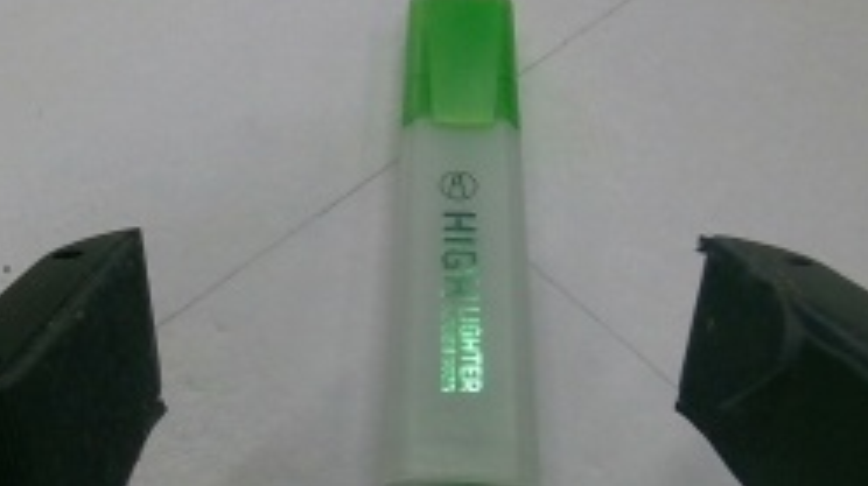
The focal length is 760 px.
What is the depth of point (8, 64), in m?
0.178
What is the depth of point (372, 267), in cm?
15.1
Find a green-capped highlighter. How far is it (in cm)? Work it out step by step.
Pixel: (460, 396)
Endpoints: (396, 265), (525, 271)
Size in pixels = √((525 - 396)² + (271 - 265)²) = 129 px
Physical size ≈ 2.3 cm
Distance from the camera = focal length × physical size / size in pixels = 760 × 2.3 / 129 = 13.6 cm
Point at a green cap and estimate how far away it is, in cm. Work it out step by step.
Pixel: (460, 22)
Endpoints: (407, 57), (512, 57)
Size in pixels = 512 - 407 = 105 px
Physical size ≈ 2.2 cm
Distance from the camera = focal length × physical size / size in pixels = 760 × 2.2 / 105 = 15.9 cm
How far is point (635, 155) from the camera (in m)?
0.164
